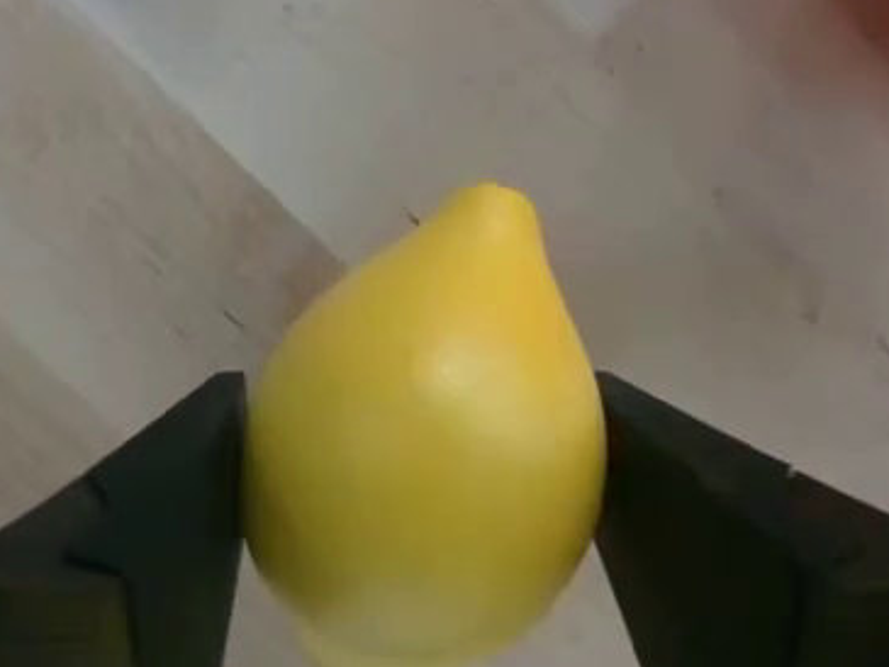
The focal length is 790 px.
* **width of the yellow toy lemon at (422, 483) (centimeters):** 4.5
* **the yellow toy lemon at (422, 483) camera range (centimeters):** 8.3
